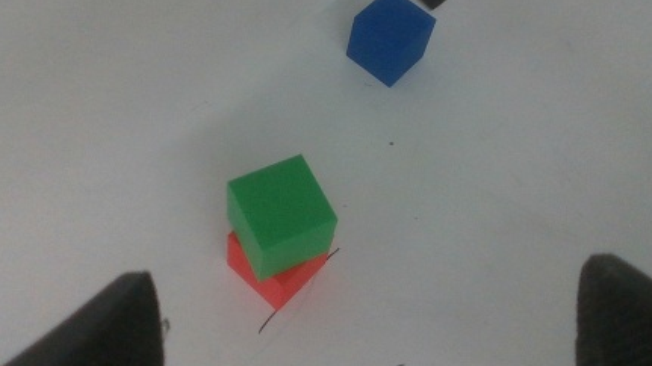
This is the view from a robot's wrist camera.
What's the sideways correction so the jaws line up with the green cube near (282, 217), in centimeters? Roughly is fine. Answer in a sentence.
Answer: The horizontal offset in the image from the tool tip to the green cube near (282, 217) is 4 cm to the left.
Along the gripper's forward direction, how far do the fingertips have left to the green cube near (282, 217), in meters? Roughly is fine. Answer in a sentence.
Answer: The along-axis distance from the fingertips to the green cube near (282, 217) works out to 0.26 m.
